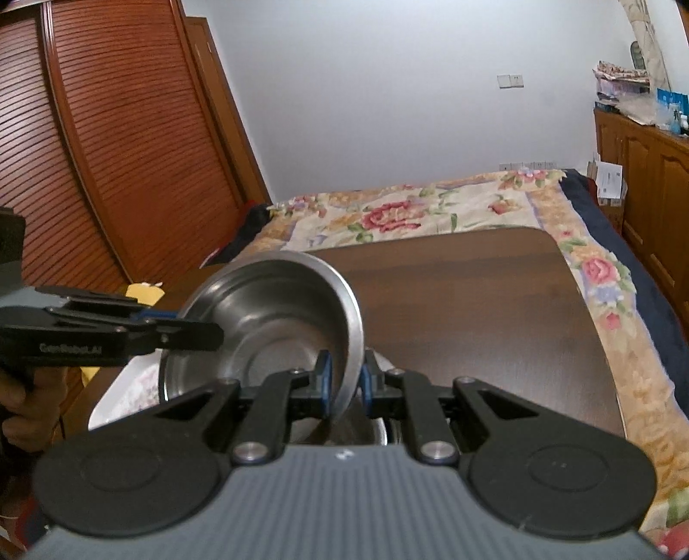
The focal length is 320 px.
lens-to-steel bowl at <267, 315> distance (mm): 179
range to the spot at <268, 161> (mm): 2227
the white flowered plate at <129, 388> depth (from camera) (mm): 291
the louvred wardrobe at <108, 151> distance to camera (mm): 748
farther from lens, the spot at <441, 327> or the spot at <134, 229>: spot at <134, 229>
